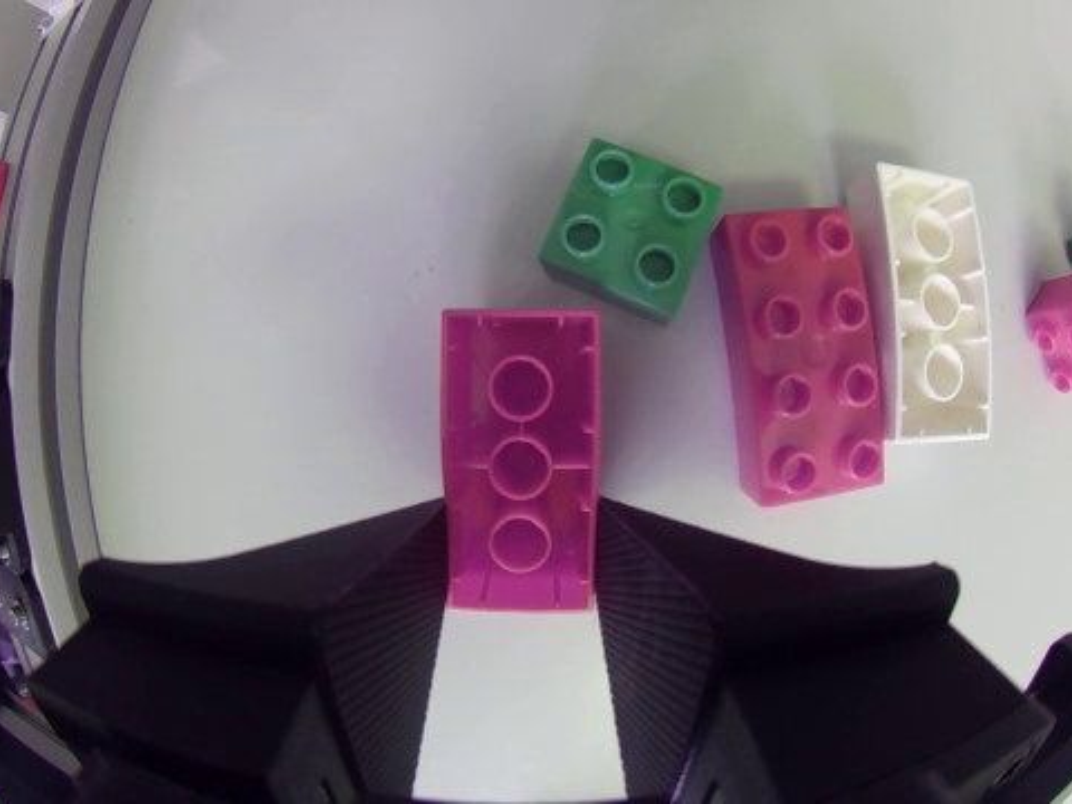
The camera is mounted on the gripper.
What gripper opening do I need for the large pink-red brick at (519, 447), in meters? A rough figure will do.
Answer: Approximately 0.03 meters.
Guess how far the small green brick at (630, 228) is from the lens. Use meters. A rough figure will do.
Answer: Looks like 0.10 meters.
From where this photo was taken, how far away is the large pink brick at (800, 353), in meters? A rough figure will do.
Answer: It's roughly 0.09 meters from the lens.
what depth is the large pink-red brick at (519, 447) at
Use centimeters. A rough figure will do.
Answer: About 10 centimeters.
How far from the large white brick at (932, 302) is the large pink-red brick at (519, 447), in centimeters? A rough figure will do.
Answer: ~10 centimeters
